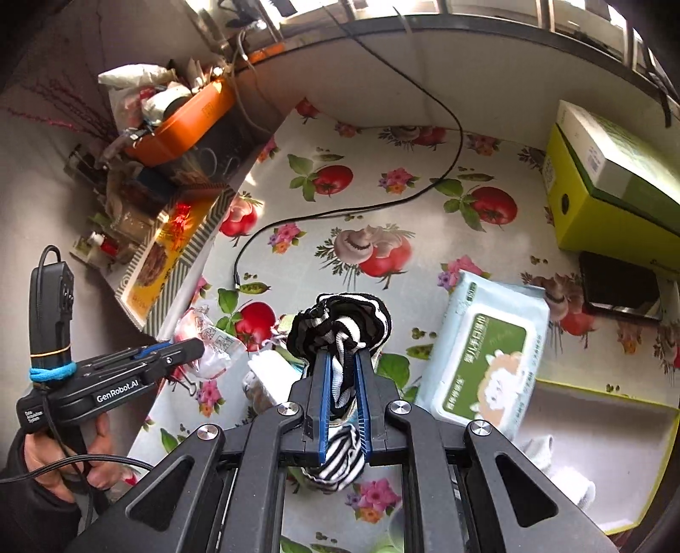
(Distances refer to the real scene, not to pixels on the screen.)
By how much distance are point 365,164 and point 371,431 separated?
15.72 inches

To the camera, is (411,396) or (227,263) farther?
(227,263)

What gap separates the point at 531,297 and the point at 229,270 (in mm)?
394

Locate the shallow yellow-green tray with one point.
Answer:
[595,408]

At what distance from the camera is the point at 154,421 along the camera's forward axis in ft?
1.006

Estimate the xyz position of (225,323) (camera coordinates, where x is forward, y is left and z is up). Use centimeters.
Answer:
(34.3, 16.1, -4.8)

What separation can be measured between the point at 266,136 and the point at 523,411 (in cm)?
62.3

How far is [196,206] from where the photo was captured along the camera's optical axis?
1.665 ft

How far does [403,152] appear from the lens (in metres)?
0.375

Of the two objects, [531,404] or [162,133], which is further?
[162,133]

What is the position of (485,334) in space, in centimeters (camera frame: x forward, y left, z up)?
(17.6, -11.2, -3.4)

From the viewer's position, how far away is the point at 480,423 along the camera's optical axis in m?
0.065

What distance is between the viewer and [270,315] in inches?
12.71

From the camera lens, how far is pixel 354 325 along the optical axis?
11.5 cm

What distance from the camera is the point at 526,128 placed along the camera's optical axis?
0.271 m

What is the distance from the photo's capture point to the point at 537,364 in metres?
0.156

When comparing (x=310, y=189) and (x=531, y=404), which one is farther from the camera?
(x=310, y=189)

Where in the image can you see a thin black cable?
[340,212]

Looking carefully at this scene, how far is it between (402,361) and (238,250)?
290mm
